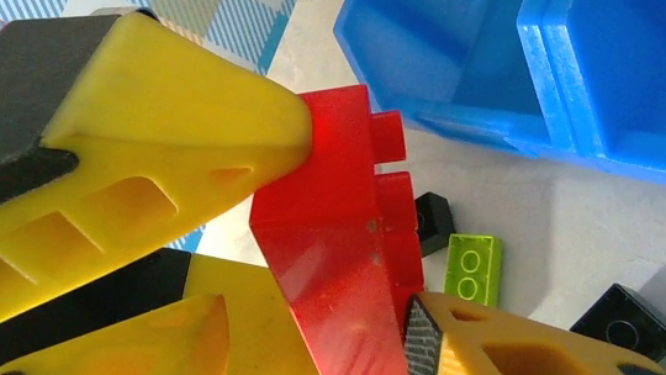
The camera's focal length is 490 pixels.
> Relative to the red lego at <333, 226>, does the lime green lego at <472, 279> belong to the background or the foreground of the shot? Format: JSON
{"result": "the background"}
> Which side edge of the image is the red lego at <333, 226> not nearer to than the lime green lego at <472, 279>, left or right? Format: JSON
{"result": "right"}
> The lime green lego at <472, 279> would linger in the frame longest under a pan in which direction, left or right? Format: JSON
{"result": "right"}
